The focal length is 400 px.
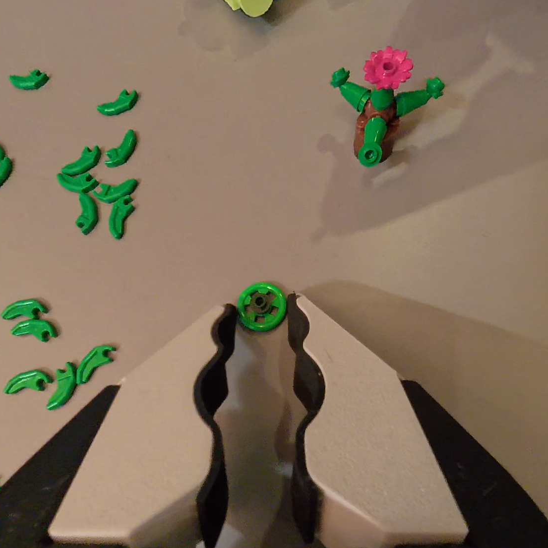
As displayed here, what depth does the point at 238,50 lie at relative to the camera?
0.667 feet

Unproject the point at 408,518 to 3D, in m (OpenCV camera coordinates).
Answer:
(0.022, 0.041, 0.060)

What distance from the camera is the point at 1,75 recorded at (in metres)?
0.21

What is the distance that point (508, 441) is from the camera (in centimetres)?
12.7

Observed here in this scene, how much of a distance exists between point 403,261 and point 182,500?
12.1 cm

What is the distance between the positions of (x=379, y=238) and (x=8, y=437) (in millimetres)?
163

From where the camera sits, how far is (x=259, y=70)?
0.20m

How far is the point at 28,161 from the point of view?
19.3 centimetres

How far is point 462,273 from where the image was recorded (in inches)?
5.96

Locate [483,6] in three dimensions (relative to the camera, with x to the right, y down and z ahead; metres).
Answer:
(0.088, -0.109, 0.196)

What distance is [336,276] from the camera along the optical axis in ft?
0.51

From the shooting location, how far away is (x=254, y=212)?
0.560 ft

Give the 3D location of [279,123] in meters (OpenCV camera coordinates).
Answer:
(0.002, -0.061, 0.186)

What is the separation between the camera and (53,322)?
161 mm

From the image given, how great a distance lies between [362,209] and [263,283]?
50 millimetres
